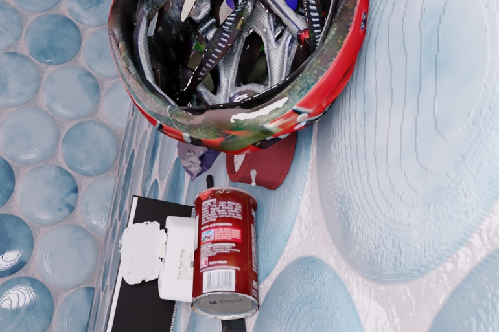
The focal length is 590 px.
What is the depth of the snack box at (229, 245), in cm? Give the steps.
Opposite edges: (225, 187), (225, 320)
Real size ≈ 14.2 cm
Apparent size = 320 − 187 = 133 px
Distance = focal length × real size / apparent size = 590 × 14.2 / 133 = 63.0 cm
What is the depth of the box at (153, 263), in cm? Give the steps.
Opposite edges: (170, 216), (170, 300)
Real size ≈ 12.0 cm
Apparent size = 300 − 216 = 84 px
Distance = focal length × real size / apparent size = 590 × 12.0 / 84 = 84.3 cm
